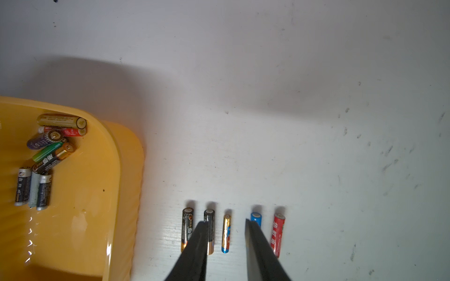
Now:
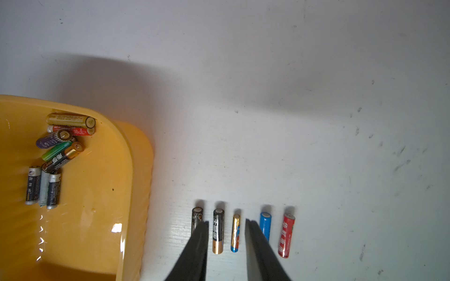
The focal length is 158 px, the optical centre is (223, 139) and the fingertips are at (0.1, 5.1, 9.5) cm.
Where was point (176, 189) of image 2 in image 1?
[167, 190]
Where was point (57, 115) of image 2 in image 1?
[48, 116]
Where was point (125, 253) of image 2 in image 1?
[111, 254]
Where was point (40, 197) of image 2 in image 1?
[30, 199]
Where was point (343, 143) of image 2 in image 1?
[331, 144]
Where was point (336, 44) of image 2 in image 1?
[323, 47]
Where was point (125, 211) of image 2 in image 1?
[112, 212]
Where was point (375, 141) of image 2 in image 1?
[363, 141]
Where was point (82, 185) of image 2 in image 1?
[72, 186]
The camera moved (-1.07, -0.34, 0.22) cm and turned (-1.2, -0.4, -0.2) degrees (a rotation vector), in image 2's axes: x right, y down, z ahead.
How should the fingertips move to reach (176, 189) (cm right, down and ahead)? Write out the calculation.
In image 1: (167, 190)
Lens distortion: small
With the camera's turn undone = (167, 190) rotated by (1.2, 0.4, 0.2) degrees = (168, 186)
Disparity in x = 168 − 176 = -8 px, too small to triangulate
Estimated depth ≈ 20.1 cm
Right of the camera ≈ -6.0 cm
Down from the camera ≈ 5.9 cm
Offset = (right, down, depth) − fingertips = (-6.0, 5.9, 20.1) − (0.1, 5.1, 9.5) = (-6.1, 0.8, 10.6) cm
Would the fingertips close on that exact spot? no
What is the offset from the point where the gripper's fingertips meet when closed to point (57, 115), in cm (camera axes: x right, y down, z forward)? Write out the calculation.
In image 1: (48, 116)
Lens distortion: small
With the camera's turn undone = (48, 116) rotated by (1.2, 0.4, 0.2) degrees = (50, 112)
Disparity in x = 50 − 57 = -7 px, too small to triangulate
Estimated depth ≈ 17.8 cm
Right of the camera = (x − centre x) × depth / focal length = (57 − 223) × 17.8 / 158 = -18.7 cm
Down from the camera = (y − centre y) × depth / focal length = (115 − 139) × 17.8 / 158 = -2.7 cm
Offset = (right, down, depth) − fingertips = (-18.7, -2.7, 17.8) − (0.1, 5.1, 9.5) = (-18.8, -7.8, 8.3) cm
Would the fingertips close on that exact spot? no
